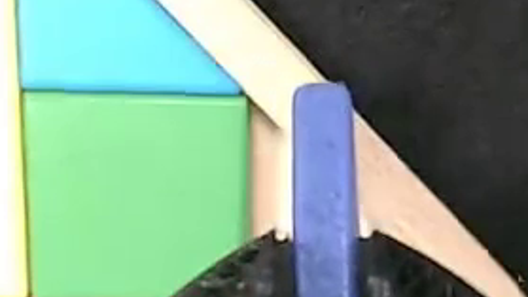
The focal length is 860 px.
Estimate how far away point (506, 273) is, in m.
0.153
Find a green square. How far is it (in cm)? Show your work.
Pixel: (139, 178)
Edge pixels: (27, 197), (248, 197)
Size in pixels = 248 − 27 = 221 px
Actual size ≈ 3.6 cm
Distance = focal length × actual size / size in pixels = 860 × 3.6 / 221 = 14.0 cm
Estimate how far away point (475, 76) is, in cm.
15.1
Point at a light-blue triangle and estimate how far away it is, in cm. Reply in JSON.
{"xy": [97, 34], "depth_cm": 14.1}
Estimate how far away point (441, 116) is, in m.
0.151
